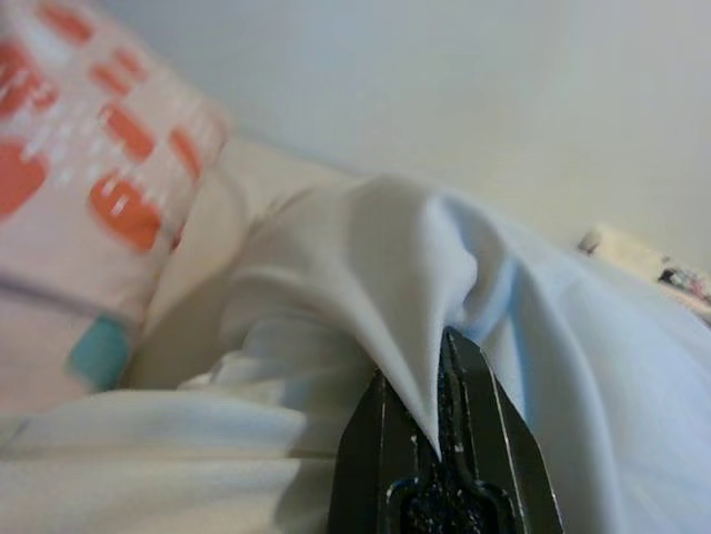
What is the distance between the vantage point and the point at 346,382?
0.098m

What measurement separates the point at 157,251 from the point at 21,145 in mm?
121

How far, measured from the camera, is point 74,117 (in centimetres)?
34.4

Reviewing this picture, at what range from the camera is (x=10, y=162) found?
27.5 centimetres

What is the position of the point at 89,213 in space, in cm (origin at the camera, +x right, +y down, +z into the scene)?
(-19.0, -3.8, 31.3)

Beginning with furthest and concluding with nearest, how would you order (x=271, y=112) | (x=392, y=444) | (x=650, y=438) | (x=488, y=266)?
(x=271, y=112)
(x=488, y=266)
(x=650, y=438)
(x=392, y=444)

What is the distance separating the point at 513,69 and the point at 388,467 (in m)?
0.989

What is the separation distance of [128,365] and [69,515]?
0.275 metres

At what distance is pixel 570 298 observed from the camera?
11.3 cm

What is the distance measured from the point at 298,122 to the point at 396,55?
225 millimetres

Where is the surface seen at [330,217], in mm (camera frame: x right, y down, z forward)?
(-9, -15, 137)

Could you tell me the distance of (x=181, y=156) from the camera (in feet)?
1.545

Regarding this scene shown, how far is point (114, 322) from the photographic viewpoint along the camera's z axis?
0.303 m

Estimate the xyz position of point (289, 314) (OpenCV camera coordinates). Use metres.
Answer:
(-0.019, 0.013, 0.119)

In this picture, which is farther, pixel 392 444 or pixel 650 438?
pixel 650 438

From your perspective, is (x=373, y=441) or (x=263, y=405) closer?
(x=373, y=441)

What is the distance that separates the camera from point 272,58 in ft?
2.671

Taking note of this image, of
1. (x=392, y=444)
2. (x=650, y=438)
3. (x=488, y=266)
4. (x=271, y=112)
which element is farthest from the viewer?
(x=271, y=112)

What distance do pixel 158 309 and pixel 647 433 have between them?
1.262ft

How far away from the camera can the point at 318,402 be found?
0.322ft

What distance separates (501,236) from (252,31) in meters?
0.821

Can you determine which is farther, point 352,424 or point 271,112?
point 271,112

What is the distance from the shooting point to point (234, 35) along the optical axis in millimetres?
788
